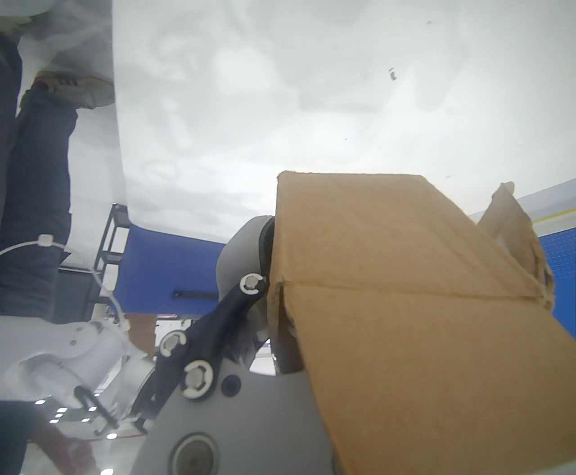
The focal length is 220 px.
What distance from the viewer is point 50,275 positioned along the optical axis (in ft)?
1.796

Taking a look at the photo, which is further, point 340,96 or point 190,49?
point 340,96

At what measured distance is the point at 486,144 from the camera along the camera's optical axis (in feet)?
0.811

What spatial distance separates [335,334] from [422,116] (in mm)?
254

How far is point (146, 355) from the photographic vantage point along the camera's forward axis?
311 millimetres

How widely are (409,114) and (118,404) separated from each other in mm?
477

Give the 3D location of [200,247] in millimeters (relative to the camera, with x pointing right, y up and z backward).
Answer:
(-216, -28, -587)

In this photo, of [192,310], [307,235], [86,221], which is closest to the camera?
[307,235]

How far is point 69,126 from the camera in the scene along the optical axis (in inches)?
26.69

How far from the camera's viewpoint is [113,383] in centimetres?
25.6

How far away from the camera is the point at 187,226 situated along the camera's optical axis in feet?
1.620

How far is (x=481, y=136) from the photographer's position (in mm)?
236

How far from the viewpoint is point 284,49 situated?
0.529 ft

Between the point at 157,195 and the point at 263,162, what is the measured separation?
0.207 metres

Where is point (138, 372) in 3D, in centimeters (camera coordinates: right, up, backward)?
(-19.0, -18.2, -27.8)

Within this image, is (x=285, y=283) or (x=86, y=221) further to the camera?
(x=86, y=221)

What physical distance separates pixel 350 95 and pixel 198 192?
0.267m

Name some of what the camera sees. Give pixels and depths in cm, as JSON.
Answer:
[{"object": "carton", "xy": [405, 279], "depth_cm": 7.6}]
